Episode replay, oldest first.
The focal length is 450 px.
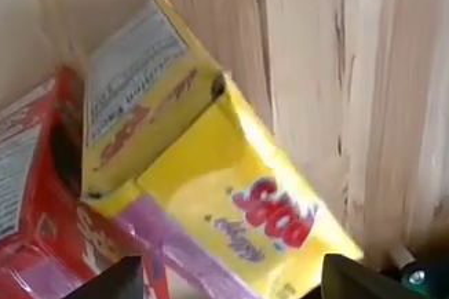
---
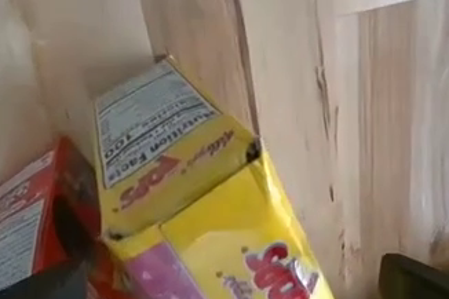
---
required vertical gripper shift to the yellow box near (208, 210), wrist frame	up: 18 mm
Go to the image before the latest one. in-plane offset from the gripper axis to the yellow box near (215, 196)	left: 6 mm / up: 19 mm
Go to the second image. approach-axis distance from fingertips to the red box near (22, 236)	29 mm
